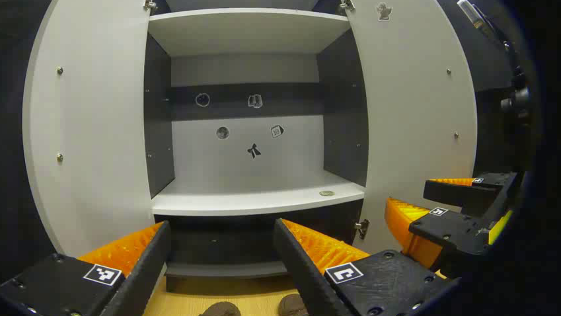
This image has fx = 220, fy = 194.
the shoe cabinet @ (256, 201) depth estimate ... 16.4 inches
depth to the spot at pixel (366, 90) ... 16.9 inches
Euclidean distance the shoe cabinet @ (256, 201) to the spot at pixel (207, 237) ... 11.2 inches
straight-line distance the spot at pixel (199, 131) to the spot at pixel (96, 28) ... 18.6 inches
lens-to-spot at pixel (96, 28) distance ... 5.3 inches
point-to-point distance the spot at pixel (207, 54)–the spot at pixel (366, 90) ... 19.0 inches
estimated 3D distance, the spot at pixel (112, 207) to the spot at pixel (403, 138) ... 19.2 inches
